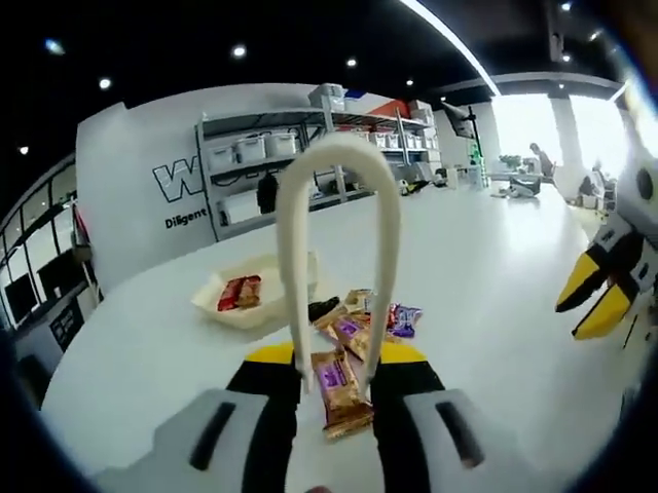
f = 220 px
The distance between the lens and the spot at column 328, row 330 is 20 centimeters.
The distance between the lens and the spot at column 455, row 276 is 26 centimeters.
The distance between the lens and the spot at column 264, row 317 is 23 centimeters.
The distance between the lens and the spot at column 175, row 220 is 193 centimeters.
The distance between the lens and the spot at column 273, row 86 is 237 centimeters.
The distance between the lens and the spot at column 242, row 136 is 220 centimeters.
